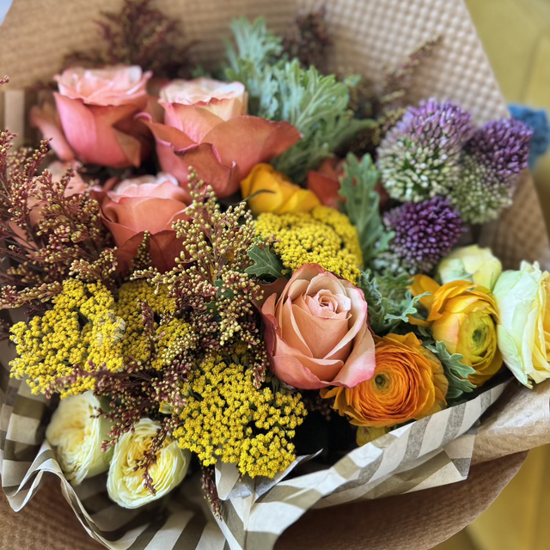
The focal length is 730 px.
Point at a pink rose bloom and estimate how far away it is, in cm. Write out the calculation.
Pixel: (214, 133)
Edges: (143, 113), (283, 152)
Size in the image = sqrt((283 - 143)^2 + (152 - 113)^2) = 145 px
Physical size ≈ 7.7 cm
Distance from the camera = focal length * physical size / size in the image = 730 * 7.7 / 145 = 38.8 cm
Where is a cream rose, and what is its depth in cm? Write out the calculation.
Pixel: (319, 332)
Edges: (296, 271), (339, 385)
Size in the image = sqrt((339 - 296)^2 + (385 - 271)^2) = 122 px
Physical size ≈ 5.6 cm
Distance from the camera = focal length * physical size / size in the image = 730 * 5.6 / 122 = 33.5 cm
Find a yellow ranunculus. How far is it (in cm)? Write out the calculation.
Pixel: (462, 322)
Edges: (425, 275), (497, 370)
Size in the image = sqrt((497 - 425)^2 + (370 - 275)^2) = 119 px
Physical size ≈ 6.1 cm
Distance from the camera = focal length * physical size / size in the image = 730 * 6.1 / 119 = 37.4 cm
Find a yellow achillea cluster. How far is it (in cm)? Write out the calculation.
Pixel: (94, 334)
Edges: (10, 363), (184, 322)
Size in the image = sqrt((184 - 10)^2 + (363 - 322)^2) = 179 px
Physical size ≈ 8.3 cm
Distance from the camera = focal length * physical size / size in the image = 730 * 8.3 / 179 = 33.8 cm
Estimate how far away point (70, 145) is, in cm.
41.4
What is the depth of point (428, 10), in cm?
45.3
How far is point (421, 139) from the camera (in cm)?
40.8
